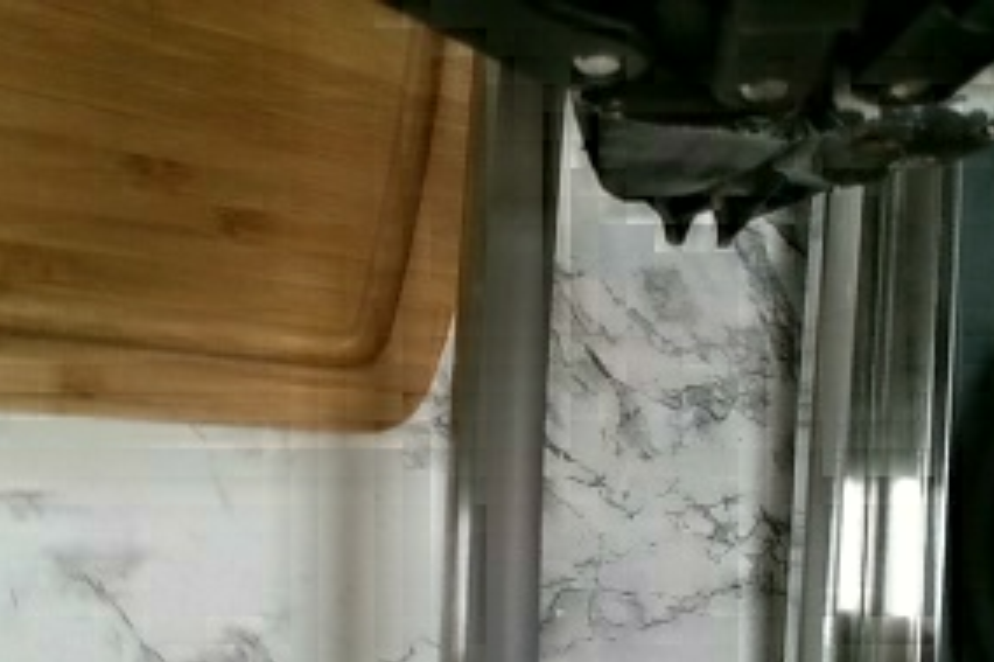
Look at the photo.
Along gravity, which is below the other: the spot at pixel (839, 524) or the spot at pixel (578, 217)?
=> The spot at pixel (578, 217).
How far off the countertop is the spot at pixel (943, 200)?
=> 0.051 metres.
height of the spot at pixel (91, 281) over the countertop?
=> 0.020 metres.
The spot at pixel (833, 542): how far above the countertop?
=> 0.027 metres.
